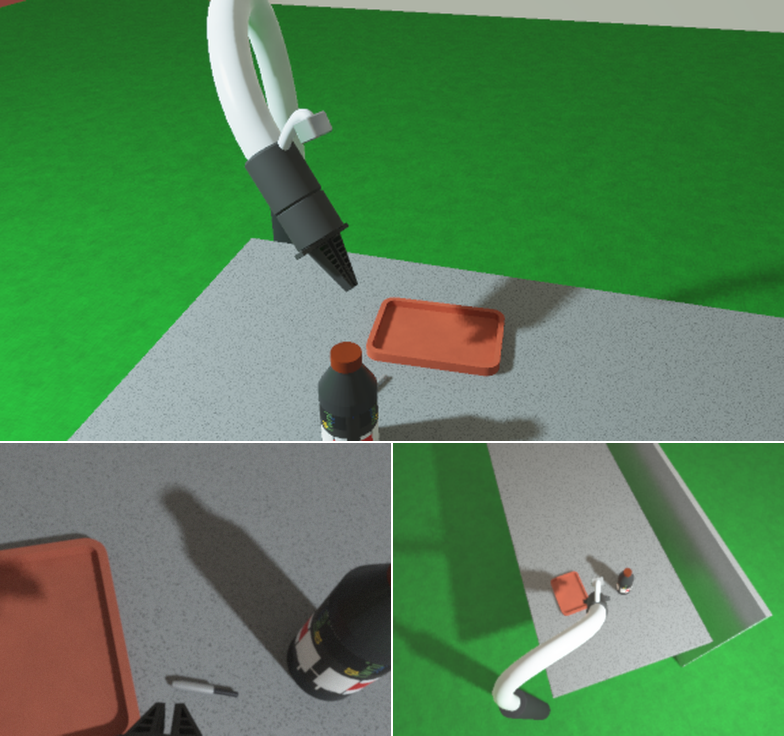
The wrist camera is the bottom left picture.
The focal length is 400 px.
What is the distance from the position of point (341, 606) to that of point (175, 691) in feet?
0.426

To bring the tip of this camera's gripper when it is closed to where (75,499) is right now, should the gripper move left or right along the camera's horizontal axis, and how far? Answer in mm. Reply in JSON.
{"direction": "left", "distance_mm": 96}

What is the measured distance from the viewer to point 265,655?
30.4 centimetres

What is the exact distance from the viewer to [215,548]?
0.348m

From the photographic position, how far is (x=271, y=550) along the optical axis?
1.157 feet

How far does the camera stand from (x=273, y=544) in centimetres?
35.7

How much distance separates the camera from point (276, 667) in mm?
300

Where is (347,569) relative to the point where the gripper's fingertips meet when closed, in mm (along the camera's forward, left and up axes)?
(185, -143, 69)

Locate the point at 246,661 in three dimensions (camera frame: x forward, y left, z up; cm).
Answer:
(30.0, -3.8, -5.4)

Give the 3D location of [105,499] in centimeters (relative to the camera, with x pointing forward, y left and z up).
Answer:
(36.2, 8.1, 8.1)

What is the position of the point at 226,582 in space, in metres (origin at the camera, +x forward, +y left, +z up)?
(0.332, -0.025, 0.006)

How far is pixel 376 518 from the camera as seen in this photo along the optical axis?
0.385m

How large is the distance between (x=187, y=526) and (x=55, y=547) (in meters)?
0.112

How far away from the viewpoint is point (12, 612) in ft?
0.974

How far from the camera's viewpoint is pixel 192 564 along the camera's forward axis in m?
0.337

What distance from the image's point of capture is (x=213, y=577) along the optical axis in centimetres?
33.3

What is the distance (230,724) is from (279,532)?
17.7cm

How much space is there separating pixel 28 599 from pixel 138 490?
0.458 feet

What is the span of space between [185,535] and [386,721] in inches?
8.39

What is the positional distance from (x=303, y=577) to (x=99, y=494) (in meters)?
0.195
